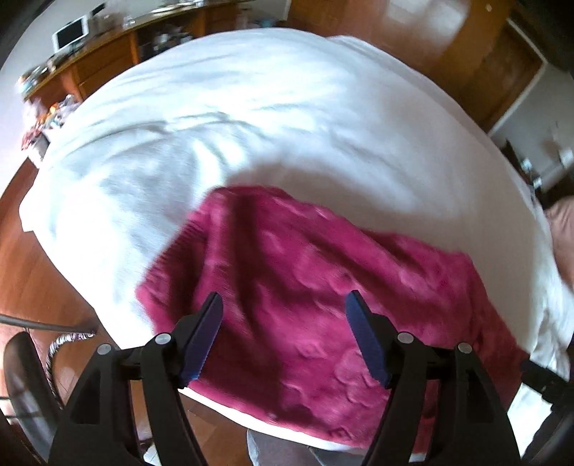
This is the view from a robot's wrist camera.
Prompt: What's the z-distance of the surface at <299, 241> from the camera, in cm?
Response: approximately 22.9 centimetres

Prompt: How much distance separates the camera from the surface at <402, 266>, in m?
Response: approximately 0.233 metres

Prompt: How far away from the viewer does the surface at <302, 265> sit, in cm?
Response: approximately 22.4 centimetres

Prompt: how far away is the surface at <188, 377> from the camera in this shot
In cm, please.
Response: approximately 6.7 centimetres

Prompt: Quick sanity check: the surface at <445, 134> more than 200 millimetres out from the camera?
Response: yes

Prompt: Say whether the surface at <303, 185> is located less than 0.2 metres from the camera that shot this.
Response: no

